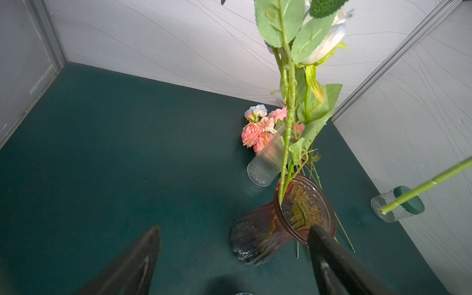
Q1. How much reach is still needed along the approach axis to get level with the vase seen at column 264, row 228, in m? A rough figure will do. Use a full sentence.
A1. Moving straight along its axis, the tool tip reaches the level of the vase seen at column 264, row 228 after 0.12 metres.

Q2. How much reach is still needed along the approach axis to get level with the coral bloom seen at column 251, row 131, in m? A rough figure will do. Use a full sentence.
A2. Moving straight along its axis, the tool tip reaches the level of the coral bloom seen at column 251, row 131 after 0.41 metres.

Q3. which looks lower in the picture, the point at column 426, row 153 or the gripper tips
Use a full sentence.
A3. In the picture, the gripper tips appear lower than the point at column 426, row 153.

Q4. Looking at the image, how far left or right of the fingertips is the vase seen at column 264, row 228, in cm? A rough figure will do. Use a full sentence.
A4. The lateral move that lines the hand up with the vase seen at column 264, row 228 is 5 centimetres to the right.

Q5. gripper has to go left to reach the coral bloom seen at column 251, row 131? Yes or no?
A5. No.

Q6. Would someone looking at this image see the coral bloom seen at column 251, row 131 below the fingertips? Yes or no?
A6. No.

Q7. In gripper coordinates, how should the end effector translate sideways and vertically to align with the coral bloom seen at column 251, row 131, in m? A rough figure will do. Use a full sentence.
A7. In the gripper's own frame, pointing the fingers straight at the coral bloom seen at column 251, row 131 calls for a shift of 0.06 metres to the right and 0.11 metres down.

